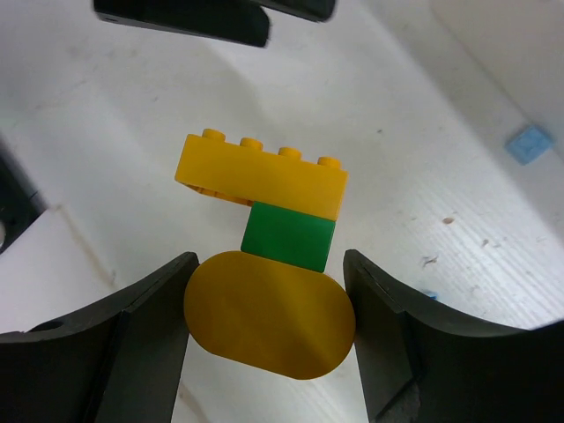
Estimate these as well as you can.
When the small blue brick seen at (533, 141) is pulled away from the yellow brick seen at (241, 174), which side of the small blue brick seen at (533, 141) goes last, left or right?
left
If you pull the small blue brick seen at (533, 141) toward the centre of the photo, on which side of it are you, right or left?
left
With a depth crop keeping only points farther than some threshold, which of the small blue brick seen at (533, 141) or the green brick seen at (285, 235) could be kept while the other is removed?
the small blue brick
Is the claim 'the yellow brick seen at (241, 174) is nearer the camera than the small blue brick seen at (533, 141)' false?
no
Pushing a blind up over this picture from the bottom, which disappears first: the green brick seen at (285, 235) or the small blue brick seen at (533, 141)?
the green brick
